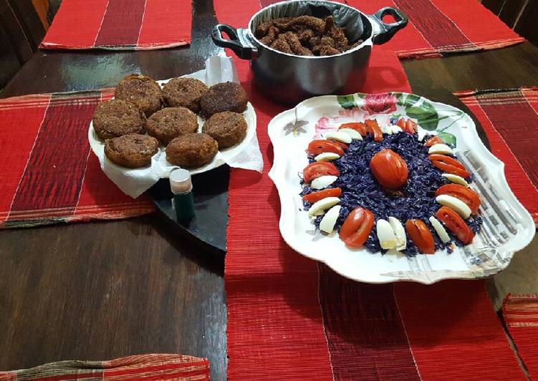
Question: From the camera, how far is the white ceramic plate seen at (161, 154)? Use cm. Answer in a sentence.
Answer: From where the picture was taken, the white ceramic plate seen at (161, 154) is about 83.4cm away.

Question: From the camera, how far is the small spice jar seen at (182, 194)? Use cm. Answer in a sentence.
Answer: From where the picture was taken, the small spice jar seen at (182, 194) is about 74.3cm away.

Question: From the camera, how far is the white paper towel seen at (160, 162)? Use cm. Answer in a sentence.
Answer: From where the picture was taken, the white paper towel seen at (160, 162) is about 81.8cm away.

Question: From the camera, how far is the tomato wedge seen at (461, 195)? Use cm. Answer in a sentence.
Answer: From where the picture was taken, the tomato wedge seen at (461, 195) is about 74.9cm away.

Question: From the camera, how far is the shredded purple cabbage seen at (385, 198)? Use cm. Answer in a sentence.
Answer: From where the picture was taken, the shredded purple cabbage seen at (385, 198) is about 76.8cm away.

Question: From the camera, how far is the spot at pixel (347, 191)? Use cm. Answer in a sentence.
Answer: From where the picture was taken, the spot at pixel (347, 191) is about 77.4cm away.

